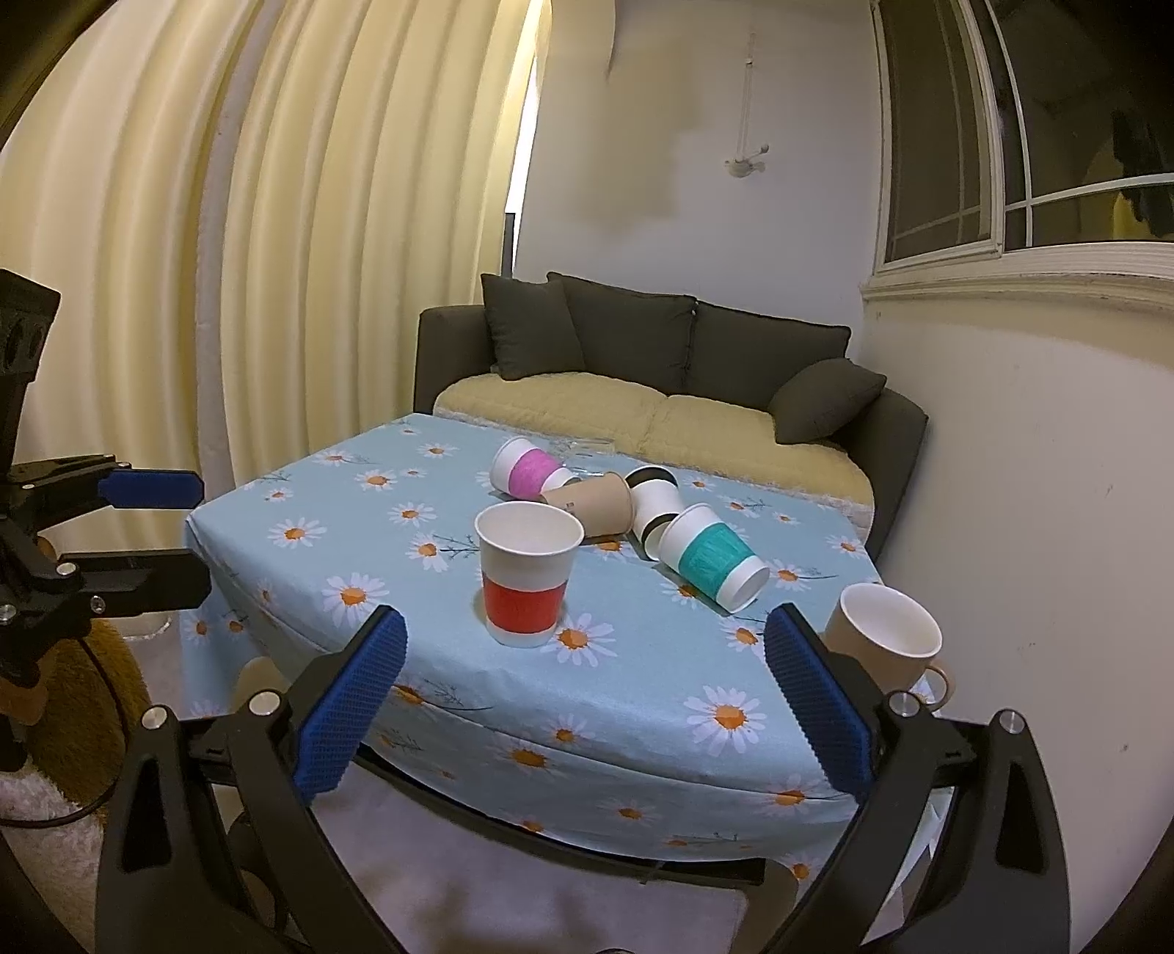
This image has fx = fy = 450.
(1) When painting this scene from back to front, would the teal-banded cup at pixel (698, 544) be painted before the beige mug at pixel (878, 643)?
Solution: yes
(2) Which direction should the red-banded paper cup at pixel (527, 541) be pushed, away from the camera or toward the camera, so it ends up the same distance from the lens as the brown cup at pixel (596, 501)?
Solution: away from the camera
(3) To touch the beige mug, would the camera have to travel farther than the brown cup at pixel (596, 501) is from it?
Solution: no
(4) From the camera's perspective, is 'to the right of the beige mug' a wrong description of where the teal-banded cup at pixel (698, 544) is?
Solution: yes
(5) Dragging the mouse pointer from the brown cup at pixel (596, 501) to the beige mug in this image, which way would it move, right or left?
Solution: right
